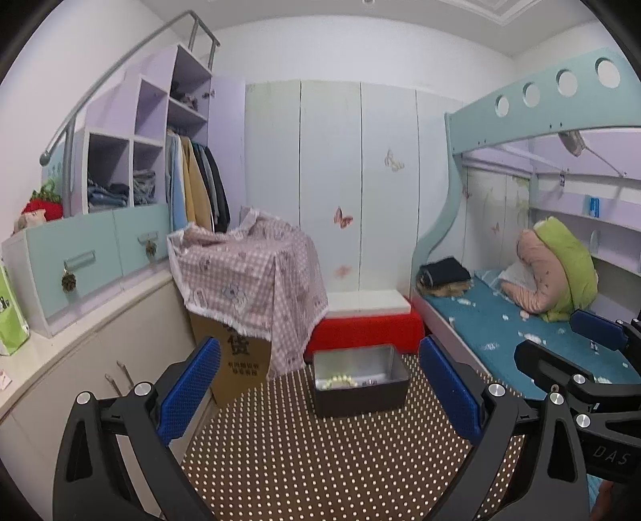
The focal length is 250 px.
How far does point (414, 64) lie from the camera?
4.209 feet

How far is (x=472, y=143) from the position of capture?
115.5 cm

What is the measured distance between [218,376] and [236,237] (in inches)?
30.35

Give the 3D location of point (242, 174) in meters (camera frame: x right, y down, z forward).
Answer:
(-0.507, -0.600, 1.444)

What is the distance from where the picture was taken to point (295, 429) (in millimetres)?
315

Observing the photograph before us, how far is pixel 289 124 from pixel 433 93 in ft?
3.570

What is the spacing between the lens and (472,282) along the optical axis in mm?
1608

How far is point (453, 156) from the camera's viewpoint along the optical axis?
56.66 inches

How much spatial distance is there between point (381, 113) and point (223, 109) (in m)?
1.055

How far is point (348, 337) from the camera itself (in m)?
1.422

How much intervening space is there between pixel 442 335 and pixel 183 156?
1.630 meters

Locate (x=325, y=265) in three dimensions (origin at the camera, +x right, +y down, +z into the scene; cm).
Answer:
(2.2, -2.2, 168.8)

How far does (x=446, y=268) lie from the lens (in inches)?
58.20

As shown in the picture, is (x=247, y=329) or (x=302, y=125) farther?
(x=302, y=125)

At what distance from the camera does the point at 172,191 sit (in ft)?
3.145

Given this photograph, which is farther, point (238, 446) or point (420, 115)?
point (420, 115)

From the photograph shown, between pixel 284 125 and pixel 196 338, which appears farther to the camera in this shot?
pixel 284 125

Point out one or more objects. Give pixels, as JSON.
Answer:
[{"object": "pale green-white bead bracelet", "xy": [340, 380]}]
